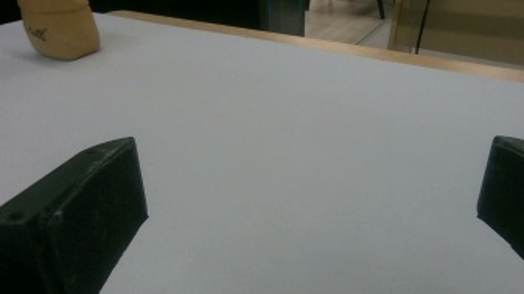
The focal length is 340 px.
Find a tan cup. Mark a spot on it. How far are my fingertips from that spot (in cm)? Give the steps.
Where the fingertips would meet: at (314, 176), depth: about 11.2 cm
Tan cup: at (58, 14), depth: about 39.2 cm
Ahead = object depth - fingertip depth = 39.2 - 11.2 = 28.0 cm
Right of the fingertips: about -27.7 cm
Down from the fingertips: about -17.3 cm
Straight-line distance = sqrt(ahead^2 + right^2 + down^2) = sqrt(28.0^2 + (-27.7)^2 + (-17.3)^2) = 43.0 cm
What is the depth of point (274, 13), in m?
1.759
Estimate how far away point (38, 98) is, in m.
0.340
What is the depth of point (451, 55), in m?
1.529
